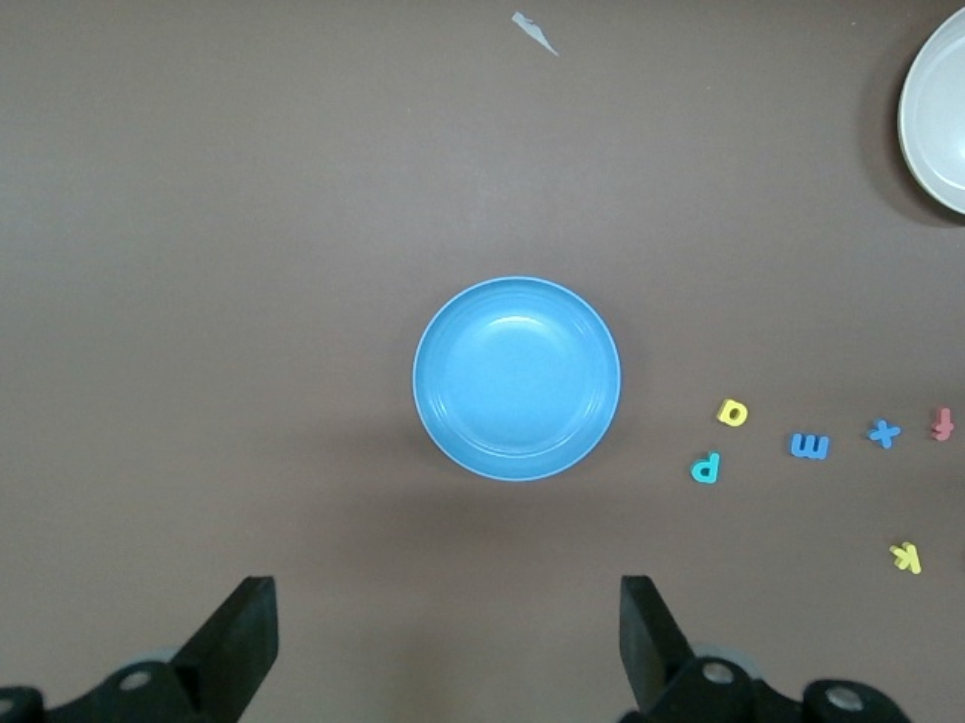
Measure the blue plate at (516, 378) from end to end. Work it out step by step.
Real size ≈ 19.8 cm
Edge pixels: (412, 379), (621, 379)
Size in pixels = 621 − 412 = 209 px
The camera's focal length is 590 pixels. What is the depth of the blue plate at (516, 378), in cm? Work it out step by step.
Distance from the camera = focal length × real size ÷ size in pixels = 590 × 19.8 ÷ 209 = 55.9 cm
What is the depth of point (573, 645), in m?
0.617
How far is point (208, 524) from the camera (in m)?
0.604
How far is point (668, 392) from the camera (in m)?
0.581
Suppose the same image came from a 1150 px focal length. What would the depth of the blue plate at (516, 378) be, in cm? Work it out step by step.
Distance from the camera = focal length × real size ÷ size in pixels = 1150 × 19.8 ÷ 209 = 108.9 cm
